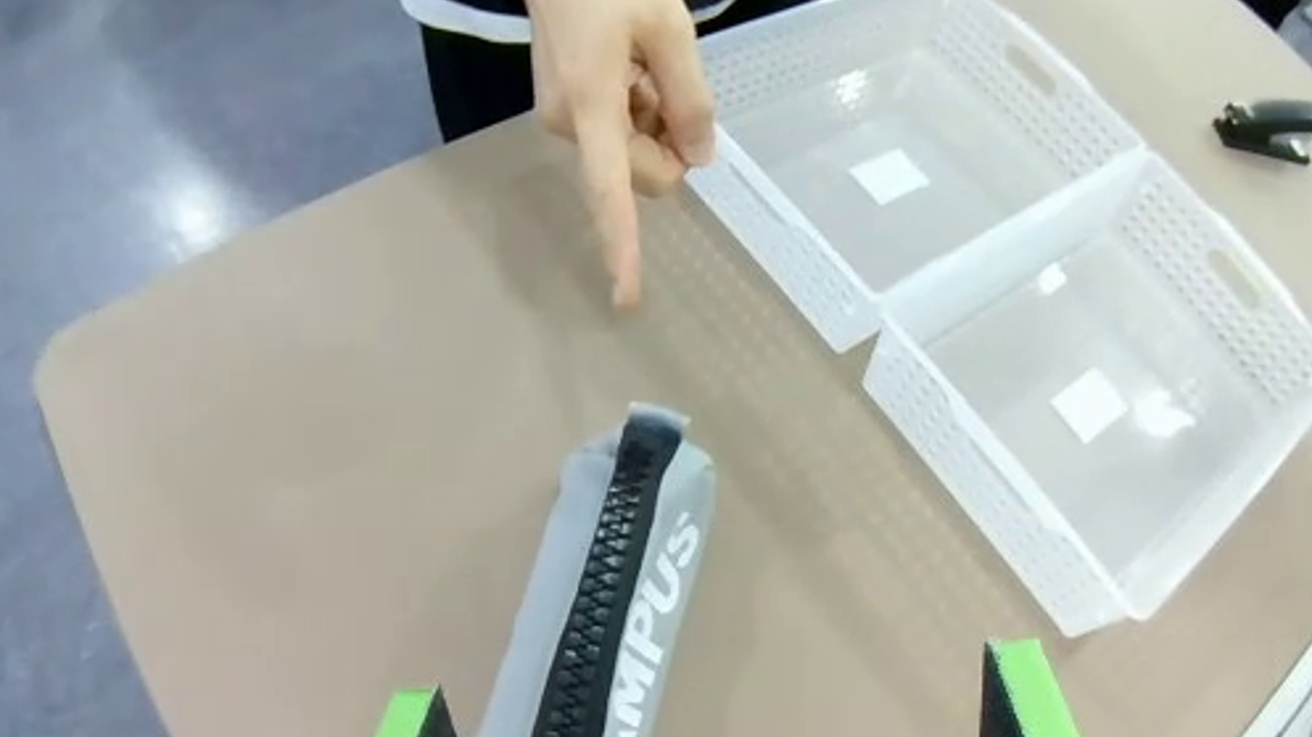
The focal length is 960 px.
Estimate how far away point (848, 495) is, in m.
0.524
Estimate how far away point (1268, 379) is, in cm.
58.1
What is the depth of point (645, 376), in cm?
54.4
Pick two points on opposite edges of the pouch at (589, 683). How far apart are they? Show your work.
True span ≈ 7.7 cm
Opposite edges: (503, 659), (658, 702)
Apparent span = √((658 − 503)² + (702 − 659)²) = 161 px
